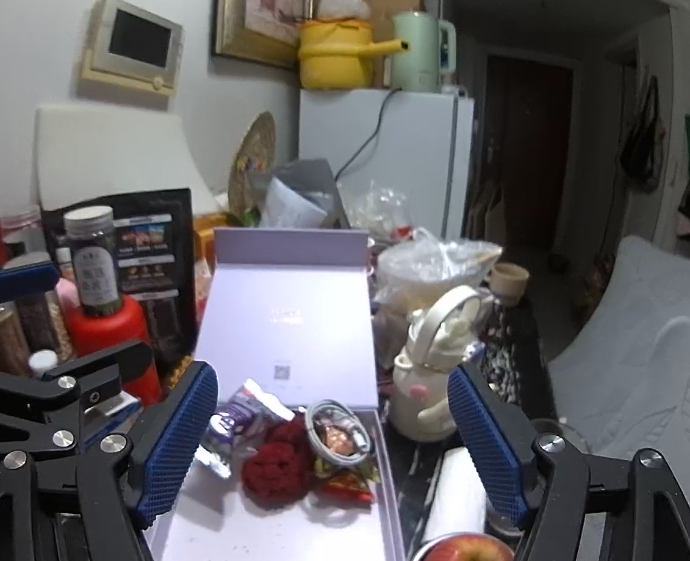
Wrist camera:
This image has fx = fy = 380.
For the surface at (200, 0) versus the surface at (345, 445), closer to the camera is the surface at (345, 445).
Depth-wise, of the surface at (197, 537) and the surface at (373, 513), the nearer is the surface at (197, 537).
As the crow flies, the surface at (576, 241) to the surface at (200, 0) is 344.6 centimeters.
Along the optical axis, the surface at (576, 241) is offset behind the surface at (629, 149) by 142.2 centimeters.
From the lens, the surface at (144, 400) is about 41.0 centimeters away.
